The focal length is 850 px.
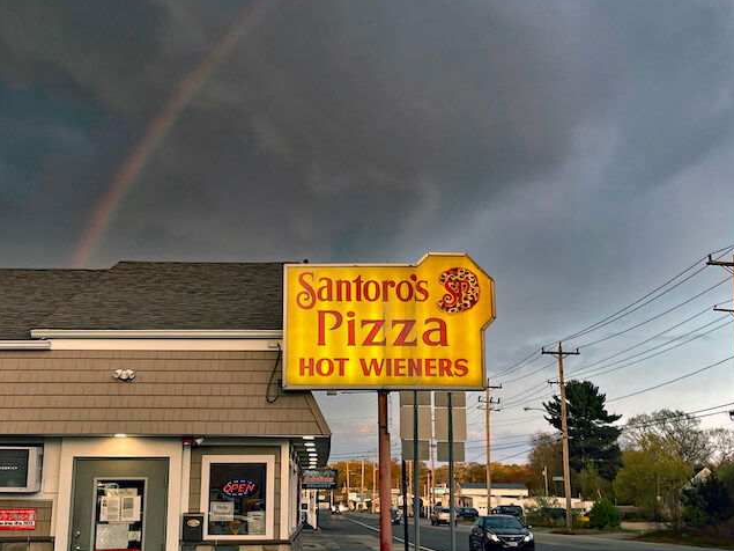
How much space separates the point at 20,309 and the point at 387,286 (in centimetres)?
866

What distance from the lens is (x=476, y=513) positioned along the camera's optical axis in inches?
2986

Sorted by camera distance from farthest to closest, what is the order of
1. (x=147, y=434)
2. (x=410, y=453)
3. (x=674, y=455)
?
(x=674, y=455) > (x=410, y=453) > (x=147, y=434)

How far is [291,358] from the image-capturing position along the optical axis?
15.5 meters

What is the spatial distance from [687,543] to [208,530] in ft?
120

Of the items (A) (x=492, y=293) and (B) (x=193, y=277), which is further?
(B) (x=193, y=277)

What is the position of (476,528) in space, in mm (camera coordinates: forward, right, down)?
(33968, 4386, 10094)

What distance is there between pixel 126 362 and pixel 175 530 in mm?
3281

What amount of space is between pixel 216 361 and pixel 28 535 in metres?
4.37

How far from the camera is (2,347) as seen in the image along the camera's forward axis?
16.1m

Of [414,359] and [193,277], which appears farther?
[193,277]

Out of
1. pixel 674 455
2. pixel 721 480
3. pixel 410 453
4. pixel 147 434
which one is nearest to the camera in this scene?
pixel 147 434

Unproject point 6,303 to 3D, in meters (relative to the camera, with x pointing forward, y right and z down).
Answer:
(19.32, -8.27, 0.65)

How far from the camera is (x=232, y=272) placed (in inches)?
827

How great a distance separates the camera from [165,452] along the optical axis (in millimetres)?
15047

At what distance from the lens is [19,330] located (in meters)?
17.3

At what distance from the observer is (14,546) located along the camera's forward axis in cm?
1456

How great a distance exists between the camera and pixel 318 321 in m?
15.9

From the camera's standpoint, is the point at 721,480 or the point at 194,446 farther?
the point at 721,480

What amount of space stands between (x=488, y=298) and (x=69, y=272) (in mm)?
11412

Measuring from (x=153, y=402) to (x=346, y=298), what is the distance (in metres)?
4.01

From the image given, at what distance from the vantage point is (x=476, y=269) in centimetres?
1641

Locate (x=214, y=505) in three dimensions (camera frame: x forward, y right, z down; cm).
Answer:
(1489, -268, 403)
